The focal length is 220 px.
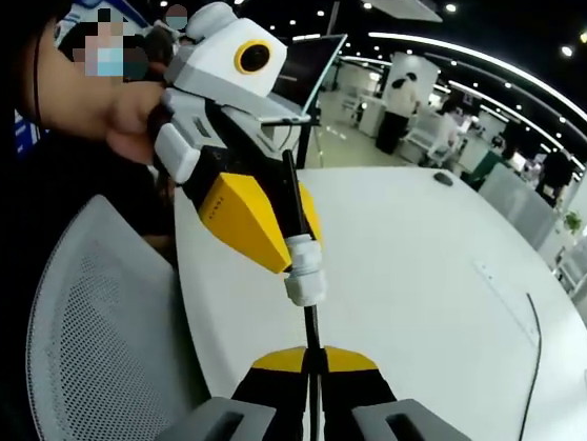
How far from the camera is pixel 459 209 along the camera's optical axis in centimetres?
61.6

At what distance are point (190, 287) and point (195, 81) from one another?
26.3 centimetres

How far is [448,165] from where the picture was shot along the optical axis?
8.488 ft

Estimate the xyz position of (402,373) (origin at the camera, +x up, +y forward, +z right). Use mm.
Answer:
(-197, 214, 141)

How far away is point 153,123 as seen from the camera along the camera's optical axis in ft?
0.348

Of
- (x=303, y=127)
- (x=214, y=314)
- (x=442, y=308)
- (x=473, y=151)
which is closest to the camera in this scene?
(x=214, y=314)

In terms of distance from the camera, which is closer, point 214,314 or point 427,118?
point 214,314

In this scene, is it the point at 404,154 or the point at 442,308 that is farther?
the point at 404,154

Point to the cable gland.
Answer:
(306, 274)

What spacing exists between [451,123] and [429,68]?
2.984 meters

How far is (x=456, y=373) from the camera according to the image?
0.204 metres

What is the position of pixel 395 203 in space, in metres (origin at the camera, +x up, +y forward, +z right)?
(0.049, 0.551, 0.270)

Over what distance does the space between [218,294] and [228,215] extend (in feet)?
0.751

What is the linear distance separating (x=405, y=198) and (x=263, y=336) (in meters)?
0.538

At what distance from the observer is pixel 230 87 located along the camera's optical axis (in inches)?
5.26

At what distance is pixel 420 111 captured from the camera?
2.418 m

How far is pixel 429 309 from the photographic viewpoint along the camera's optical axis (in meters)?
0.298

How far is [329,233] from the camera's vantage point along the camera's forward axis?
41.6 cm
